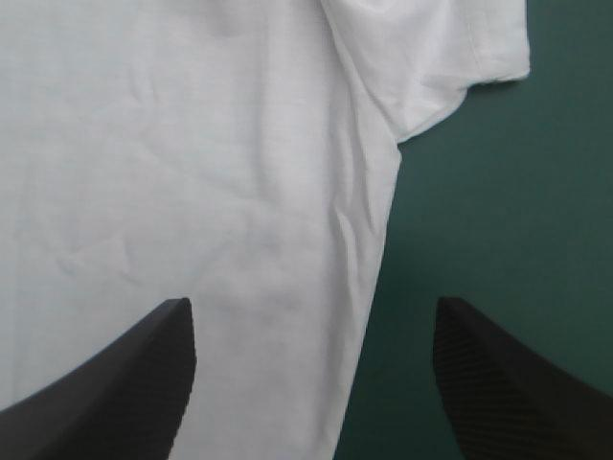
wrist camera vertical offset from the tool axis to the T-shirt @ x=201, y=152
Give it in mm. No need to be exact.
22 up
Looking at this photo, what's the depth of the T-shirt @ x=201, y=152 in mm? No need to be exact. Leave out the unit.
209
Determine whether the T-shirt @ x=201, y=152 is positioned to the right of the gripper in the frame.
No
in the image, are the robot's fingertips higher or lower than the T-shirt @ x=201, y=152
Lower
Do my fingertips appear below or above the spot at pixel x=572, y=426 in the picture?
Above
